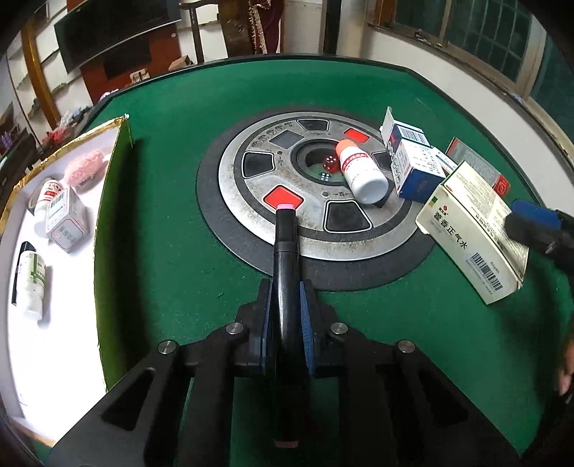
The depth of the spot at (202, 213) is 16 centimeters.
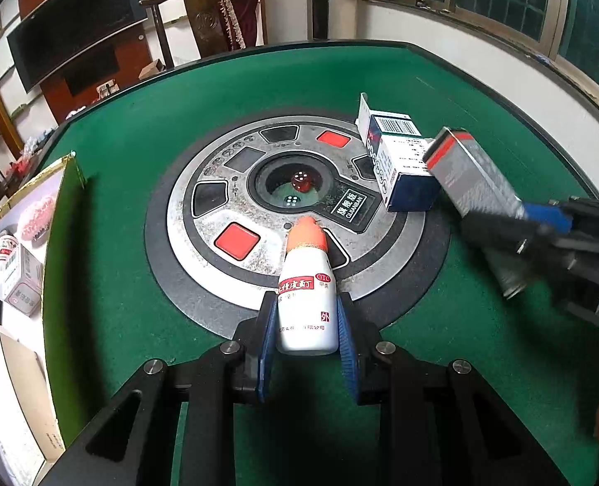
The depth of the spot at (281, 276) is 12 centimeters.
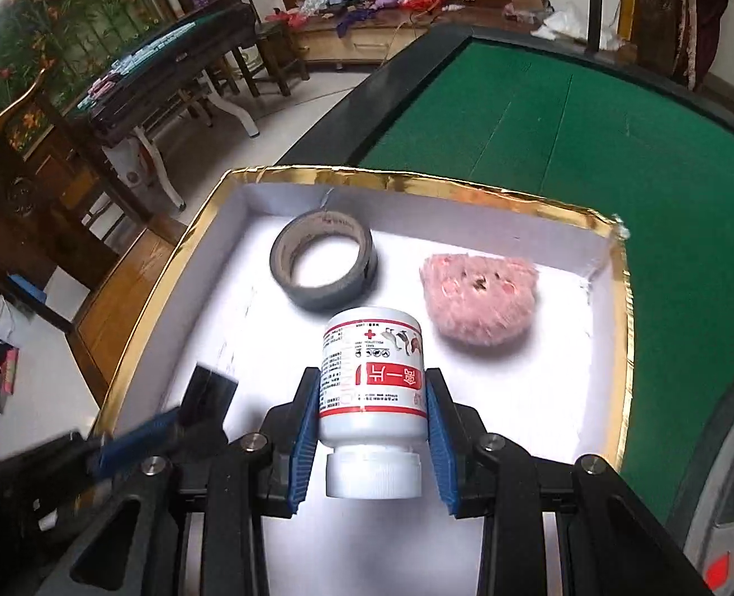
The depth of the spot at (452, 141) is 24 centimeters.
